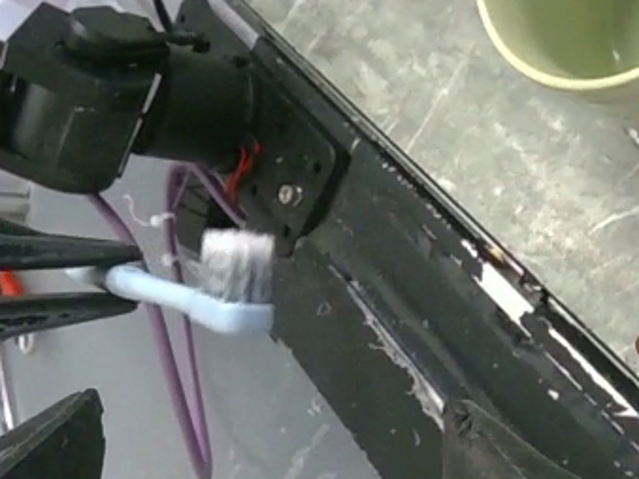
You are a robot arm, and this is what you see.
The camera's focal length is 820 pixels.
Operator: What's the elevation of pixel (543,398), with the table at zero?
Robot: Around 0.0 cm.
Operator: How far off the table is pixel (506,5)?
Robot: Around 8.3 cm.
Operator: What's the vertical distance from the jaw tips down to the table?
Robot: Around 19.5 cm.
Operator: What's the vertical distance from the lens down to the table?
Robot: Around 28.5 cm.
